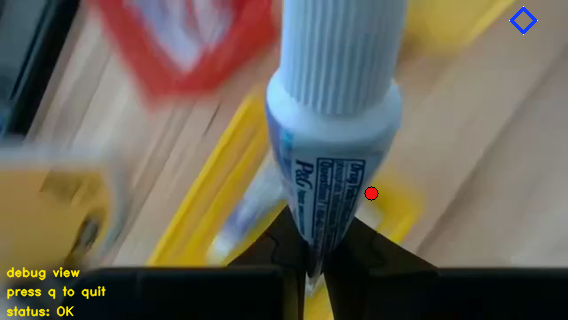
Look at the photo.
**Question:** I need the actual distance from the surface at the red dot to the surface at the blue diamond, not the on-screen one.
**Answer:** approximately 14 cm

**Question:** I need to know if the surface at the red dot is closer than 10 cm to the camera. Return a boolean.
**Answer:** false

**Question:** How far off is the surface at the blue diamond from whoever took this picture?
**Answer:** approximately 17 cm

